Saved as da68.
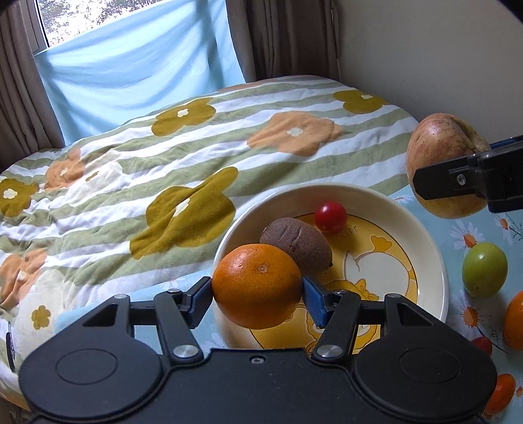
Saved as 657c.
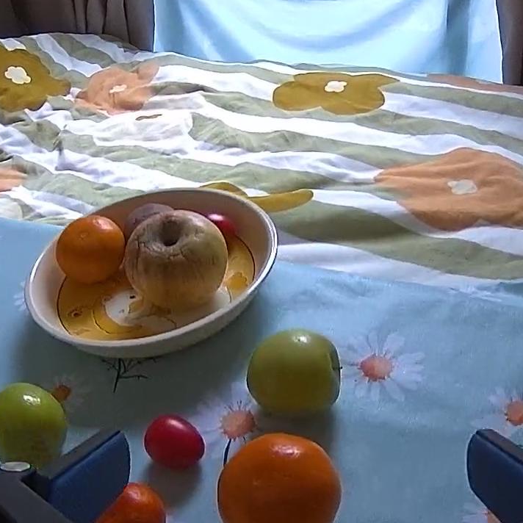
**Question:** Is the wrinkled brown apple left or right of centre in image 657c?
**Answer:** Left

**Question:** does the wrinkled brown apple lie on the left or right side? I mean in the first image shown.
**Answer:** Right

